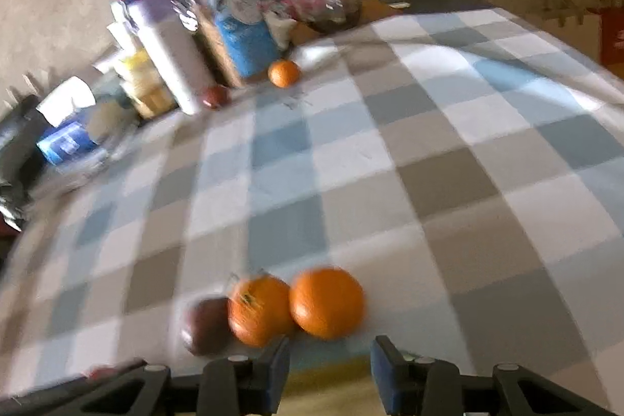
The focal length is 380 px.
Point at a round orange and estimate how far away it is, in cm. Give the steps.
Location: (326, 302)
Opposite edges: (289, 303), (366, 303)
Apparent span = 366 − 289 = 77 px
Physical span ≈ 4.2 cm
Distance = focal length × physical span ÷ apparent span = 380 × 4.2 ÷ 77 = 20.7 cm
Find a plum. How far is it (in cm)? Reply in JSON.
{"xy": [206, 323], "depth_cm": 21.7}
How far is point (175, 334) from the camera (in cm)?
25.6
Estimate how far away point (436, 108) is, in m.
0.327
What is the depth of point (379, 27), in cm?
47.0
